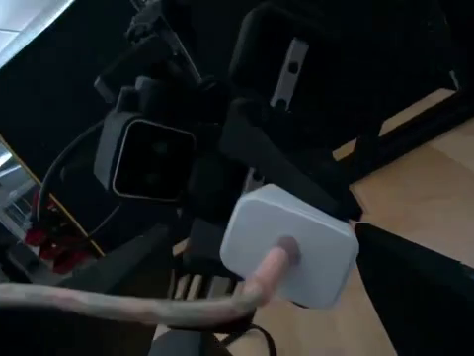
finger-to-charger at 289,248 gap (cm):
1.3
